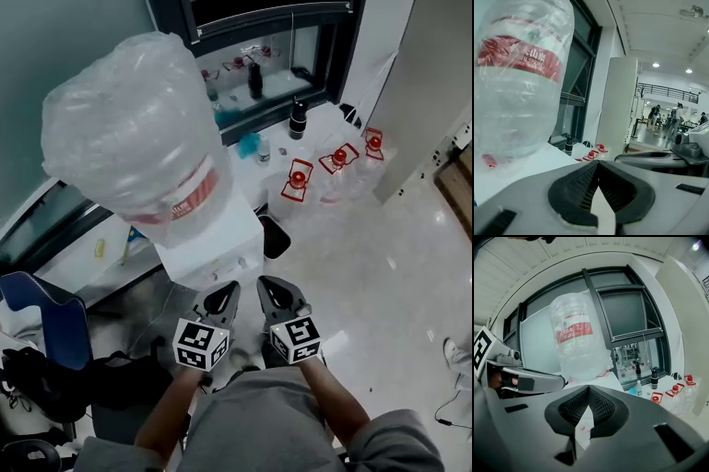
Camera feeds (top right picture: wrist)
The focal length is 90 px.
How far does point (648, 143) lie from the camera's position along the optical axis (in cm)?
216.9

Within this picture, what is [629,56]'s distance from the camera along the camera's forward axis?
7.031ft

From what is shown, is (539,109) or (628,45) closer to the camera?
(539,109)

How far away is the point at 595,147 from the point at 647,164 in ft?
3.98

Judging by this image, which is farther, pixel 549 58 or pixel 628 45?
pixel 628 45

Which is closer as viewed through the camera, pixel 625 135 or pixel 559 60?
pixel 559 60

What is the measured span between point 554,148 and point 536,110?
0.687ft

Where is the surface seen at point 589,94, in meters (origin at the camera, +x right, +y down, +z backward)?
(-0.025, -0.378, -1.376)

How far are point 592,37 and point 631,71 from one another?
1019 mm

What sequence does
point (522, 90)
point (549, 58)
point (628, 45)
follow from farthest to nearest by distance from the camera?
point (628, 45), point (549, 58), point (522, 90)

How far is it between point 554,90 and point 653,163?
242 millimetres

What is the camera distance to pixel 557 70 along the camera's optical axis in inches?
7.74

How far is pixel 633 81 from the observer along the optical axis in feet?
3.50

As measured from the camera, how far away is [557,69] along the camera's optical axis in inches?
7.69

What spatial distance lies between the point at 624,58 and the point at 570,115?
4.126ft

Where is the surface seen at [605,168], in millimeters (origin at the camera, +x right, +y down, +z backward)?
(14, 55, -86)

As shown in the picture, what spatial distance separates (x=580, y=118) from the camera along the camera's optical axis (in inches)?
57.10

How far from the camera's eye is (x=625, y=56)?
6.832ft

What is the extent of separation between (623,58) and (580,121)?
1.20 m

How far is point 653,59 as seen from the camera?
1.86 m

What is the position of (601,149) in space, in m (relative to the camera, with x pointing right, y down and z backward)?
(0.126, 0.437, -1.137)

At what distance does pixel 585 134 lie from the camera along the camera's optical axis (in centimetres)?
143.6

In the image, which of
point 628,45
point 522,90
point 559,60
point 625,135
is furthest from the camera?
point 628,45
